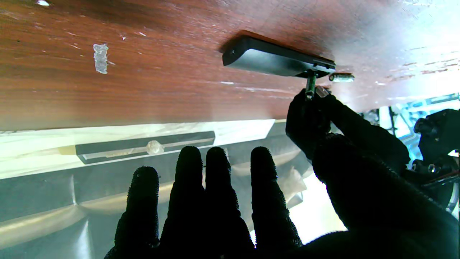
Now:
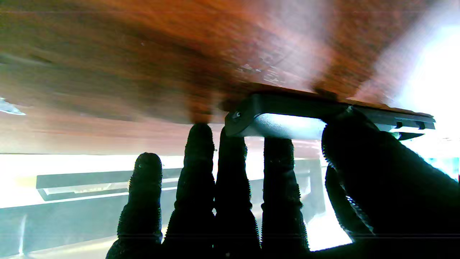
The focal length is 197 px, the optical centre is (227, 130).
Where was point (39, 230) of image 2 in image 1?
[85, 186]
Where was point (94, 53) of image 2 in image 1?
[164, 30]
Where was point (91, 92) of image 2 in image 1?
[151, 52]
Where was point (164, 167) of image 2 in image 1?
[173, 133]
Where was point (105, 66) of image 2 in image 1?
[165, 36]
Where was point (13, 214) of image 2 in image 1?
[63, 175]
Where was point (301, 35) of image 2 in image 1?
[241, 15]
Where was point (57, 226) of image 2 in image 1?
[97, 183]
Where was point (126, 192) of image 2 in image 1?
[146, 155]
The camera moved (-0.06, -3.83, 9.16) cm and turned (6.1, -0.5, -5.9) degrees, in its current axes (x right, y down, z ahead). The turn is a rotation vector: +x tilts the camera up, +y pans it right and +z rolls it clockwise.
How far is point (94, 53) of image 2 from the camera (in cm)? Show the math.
Match in image 1: (164, 30)
Lens distortion: small
Corrected for the turn = (164, 30) rotated by (-6.1, 0.5, 5.9) degrees = (178, 50)
Parallax in x = 178 - 94 = 84 px
Pixels from centre = 178 - 227 = -49 px
Depth = (focal length · move right - pixels from centre · move ahead) / parallax = (197 · (-0.06) - (-49) · 9.16) / 84 = (-11.82 - (-448.84)) / 84 = 437.02 / 84 = 5.2 cm
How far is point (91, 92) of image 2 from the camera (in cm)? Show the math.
Match in image 1: (151, 52)
Lens distortion: small
Corrected for the turn = (151, 52) rotated by (-6.1, 0.5, 5.9) degrees = (163, 69)
Parallax in x = 163 - 91 = 72 px
Pixels from centre = 163 - 227 = -64 px
Depth = (focal length · move right - pixels from centre · move ahead) / parallax = (197 · (-0.06) - (-64) · 9.16) / 72 = (-11.82 - (-586.24)) / 72 = 574.42 / 72 = 8.0 cm
